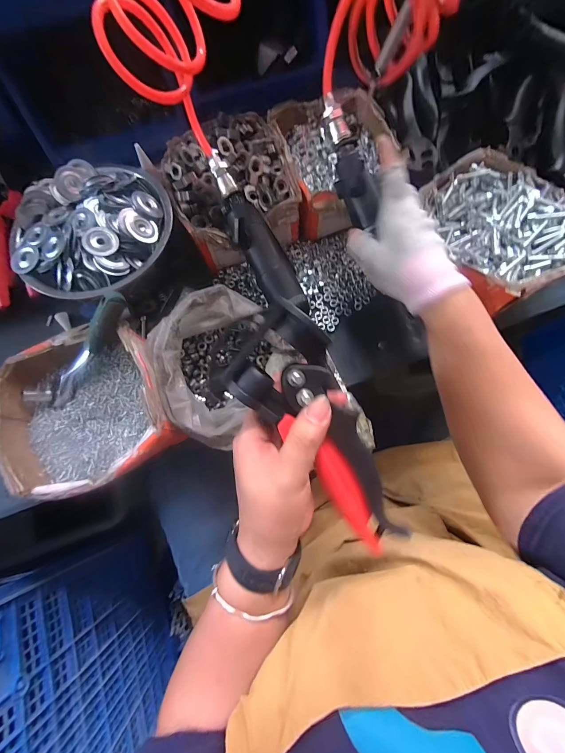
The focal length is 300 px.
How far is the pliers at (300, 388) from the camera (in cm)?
21.5
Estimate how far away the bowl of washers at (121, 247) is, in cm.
37.1
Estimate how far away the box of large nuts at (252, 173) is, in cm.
37.8
